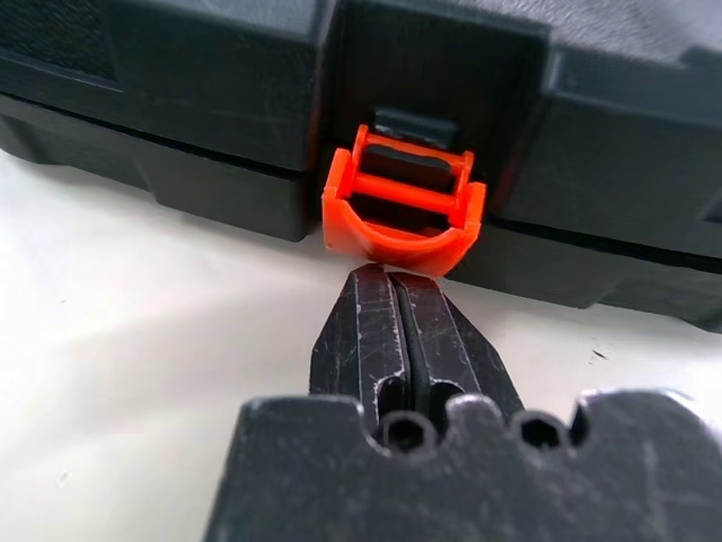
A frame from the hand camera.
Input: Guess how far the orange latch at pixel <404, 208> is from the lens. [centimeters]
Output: It's 8.3 cm away.
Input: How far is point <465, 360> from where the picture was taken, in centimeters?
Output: Approximately 6.4 cm.
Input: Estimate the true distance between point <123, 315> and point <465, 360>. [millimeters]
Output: They're about 79 mm apart.
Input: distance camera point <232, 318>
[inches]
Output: Its depth is about 4.0 in.
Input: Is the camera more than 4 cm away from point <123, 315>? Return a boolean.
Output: True
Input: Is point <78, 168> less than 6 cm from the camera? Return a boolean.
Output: False
